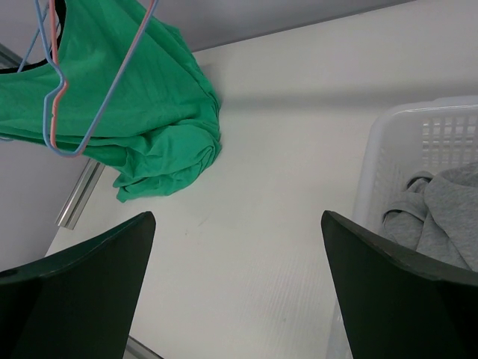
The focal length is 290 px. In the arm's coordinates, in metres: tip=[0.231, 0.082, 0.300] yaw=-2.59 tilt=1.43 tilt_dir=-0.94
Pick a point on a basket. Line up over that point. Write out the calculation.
Basket: at (422, 136)
Going straight down, the gripper lands at: (352, 297)
Error right in the picture: about 0.125 m
Error up in the picture: about 0.159 m
Picture right, in the arm's axes = (cos(yaw), sin(yaw)) = (cos(-2.59), sin(-2.59)) = (-0.852, -0.524)
Picture up, in the arm's axes = (-sin(yaw), cos(yaw)) = (0.524, -0.852)
Move = error right * picture right + error up * picture up = 0.125 * (-0.852, -0.524) + 0.159 * (0.524, -0.852) = (-0.023, -0.201) m
Target = tip + move = (0.231, 0.082) + (-0.023, -0.201) = (0.208, -0.119) m
Length of the move = sqrt((-0.023)^2 + (-0.201)^2) = 0.202 m
Lined up before the move (within 0.02 m)? 0.202 >= 0.02, so no
